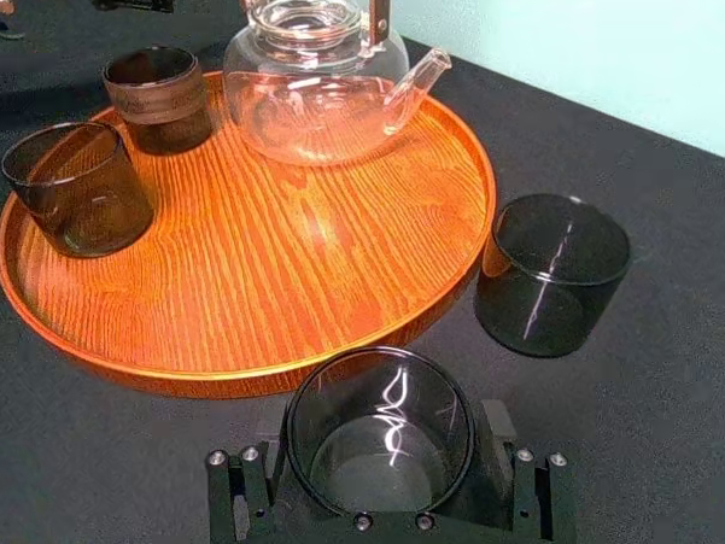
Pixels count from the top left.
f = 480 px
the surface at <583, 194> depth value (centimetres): 33.9
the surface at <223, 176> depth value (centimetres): 35.7
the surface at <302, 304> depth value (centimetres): 27.1
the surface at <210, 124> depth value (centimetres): 39.7
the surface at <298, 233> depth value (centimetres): 31.2
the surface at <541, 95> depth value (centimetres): 44.0
